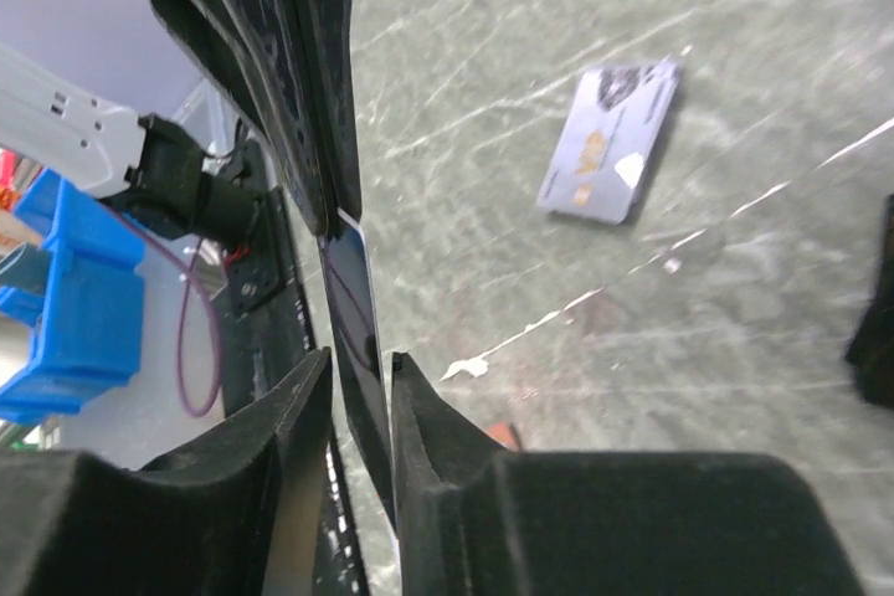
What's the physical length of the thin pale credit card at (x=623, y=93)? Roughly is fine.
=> Taking its longest dimension, the thin pale credit card at (x=623, y=93) measures about 4in.
